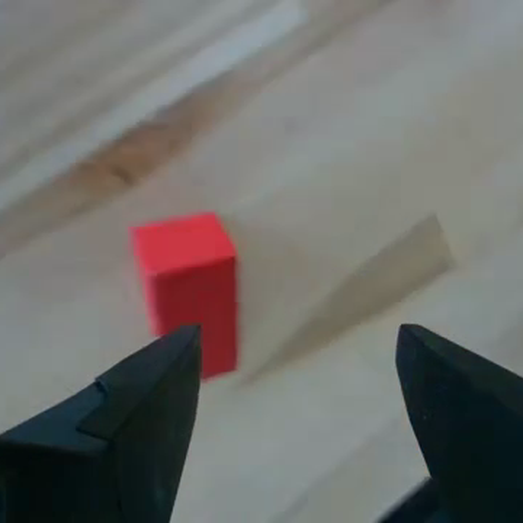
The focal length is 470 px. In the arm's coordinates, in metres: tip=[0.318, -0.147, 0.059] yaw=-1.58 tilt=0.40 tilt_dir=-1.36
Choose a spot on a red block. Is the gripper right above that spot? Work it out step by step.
Red block: at (182, 246)
Where the gripper would land: (229, 280)
Offset right in the picture ≈ -0.014 m
Offset up in the picture ≈ 0.012 m
Picture right, in the arm's axes = (cos(yaw), sin(yaw)) = (cos(-1.58), sin(-1.58)) = (-0.009, -1.000)
Picture up, in the arm's axes = (-sin(yaw), cos(yaw)) = (1.000, -0.009)
Move = offset right × picture right + offset up × picture up = -0.014 × (-0.009, -1.000) + 0.012 × (1.000, -0.009) = (0.012, 0.014) m
New position = tip + move = (0.318, -0.147) + (0.012, 0.014) = (0.330, -0.133) m
Length of the move = √(0.012² + 0.014²) = 0.018 m
Lined up (within 0.02 m)? 0.018 < 0.02, so yes
